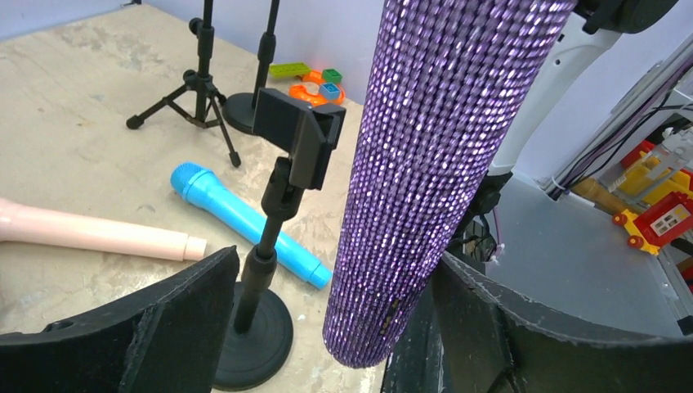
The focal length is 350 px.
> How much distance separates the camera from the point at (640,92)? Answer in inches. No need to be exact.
25 inches.
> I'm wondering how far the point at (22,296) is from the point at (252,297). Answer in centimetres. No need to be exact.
22 centimetres.
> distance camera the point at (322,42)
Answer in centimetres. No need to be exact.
76 centimetres.
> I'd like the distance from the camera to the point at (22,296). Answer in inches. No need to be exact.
13 inches.
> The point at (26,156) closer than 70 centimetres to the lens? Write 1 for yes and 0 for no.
1
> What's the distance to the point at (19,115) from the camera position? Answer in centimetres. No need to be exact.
45 centimetres.
